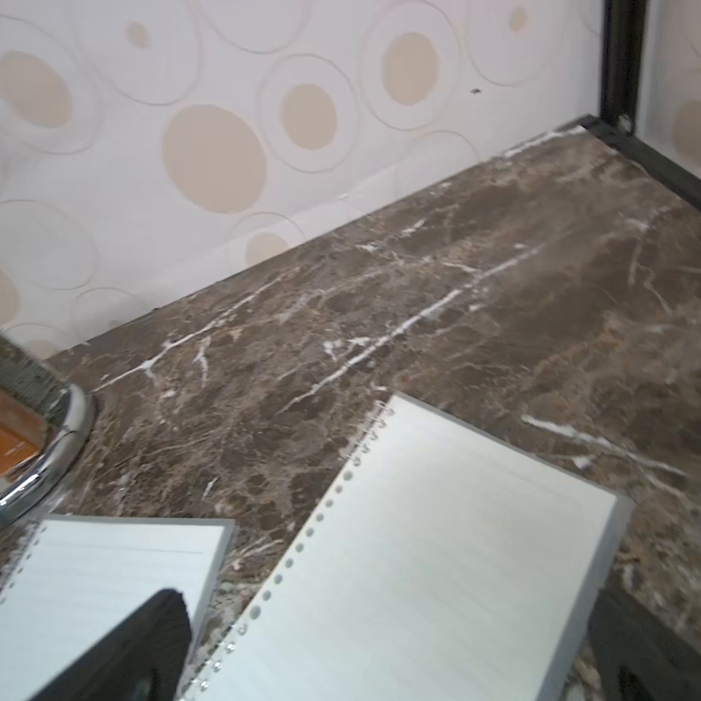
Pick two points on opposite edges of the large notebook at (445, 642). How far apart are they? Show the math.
Physical span ≈ 15.4 cm
Edges: (278, 564), (558, 695)
Apparent span = √((558 - 278)² + (695 - 564)²) = 309 px
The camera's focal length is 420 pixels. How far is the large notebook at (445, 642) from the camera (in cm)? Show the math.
Depth = focal length × physical span / apparent span = 420 × 15.4 / 309 = 20.9 cm
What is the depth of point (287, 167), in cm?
46.7
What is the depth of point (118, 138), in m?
0.423
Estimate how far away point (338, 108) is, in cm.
43.7
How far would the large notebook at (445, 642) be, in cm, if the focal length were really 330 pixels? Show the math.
Depth = focal length × physical span / apparent span = 330 × 15.4 / 309 = 16.4 cm
